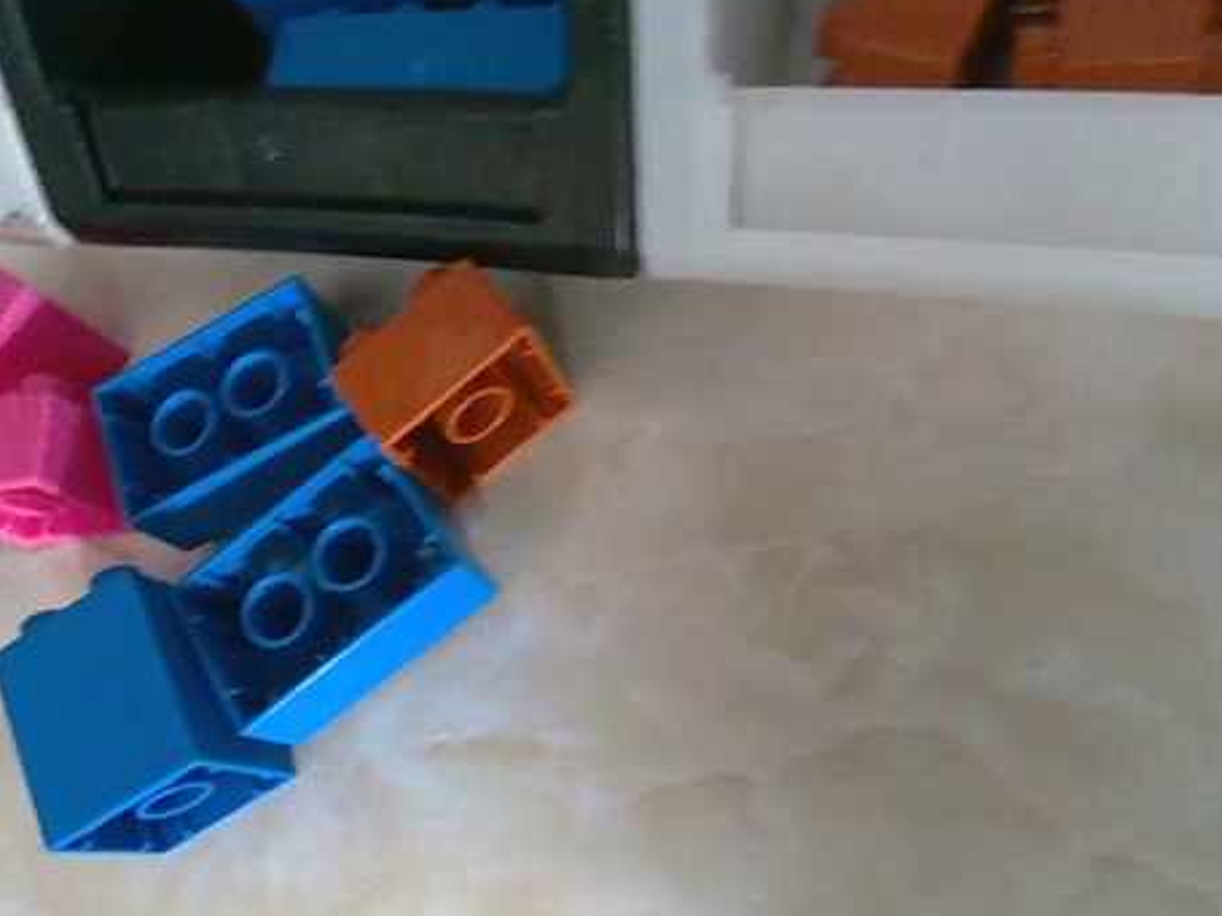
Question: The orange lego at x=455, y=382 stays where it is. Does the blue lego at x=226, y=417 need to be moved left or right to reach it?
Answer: right

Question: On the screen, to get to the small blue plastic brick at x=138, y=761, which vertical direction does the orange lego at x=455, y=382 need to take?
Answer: down

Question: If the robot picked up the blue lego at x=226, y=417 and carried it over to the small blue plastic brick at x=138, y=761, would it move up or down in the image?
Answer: down

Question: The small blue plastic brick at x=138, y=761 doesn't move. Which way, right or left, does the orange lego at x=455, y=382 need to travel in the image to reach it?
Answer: left

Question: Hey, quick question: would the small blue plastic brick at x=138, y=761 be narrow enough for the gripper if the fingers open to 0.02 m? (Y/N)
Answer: N.

